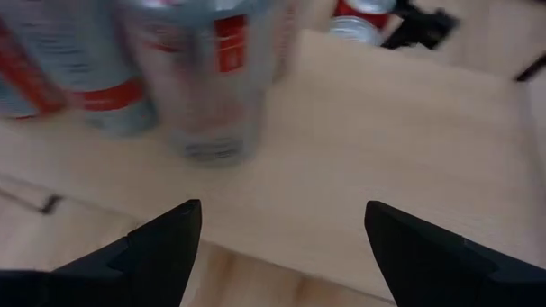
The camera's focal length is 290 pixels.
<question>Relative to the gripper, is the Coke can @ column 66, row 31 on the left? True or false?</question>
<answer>true</answer>
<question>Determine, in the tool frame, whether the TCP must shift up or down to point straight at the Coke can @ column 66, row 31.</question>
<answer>up</answer>
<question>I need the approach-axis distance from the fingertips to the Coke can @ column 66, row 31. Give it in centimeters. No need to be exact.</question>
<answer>3</answer>
